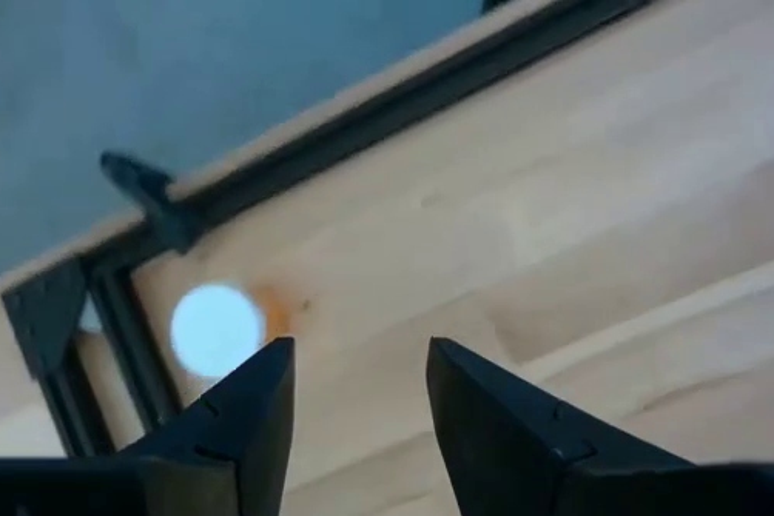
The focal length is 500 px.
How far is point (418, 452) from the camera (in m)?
0.283
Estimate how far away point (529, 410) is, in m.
0.073
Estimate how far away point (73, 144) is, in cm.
127.2
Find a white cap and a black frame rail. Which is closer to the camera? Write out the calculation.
White cap: pixel (219, 321), depth ≈ 23.8 cm
Black frame rail: pixel (43, 301), depth ≈ 30.6 cm
Depths: 23.8 < 30.6
Closer to the camera: white cap
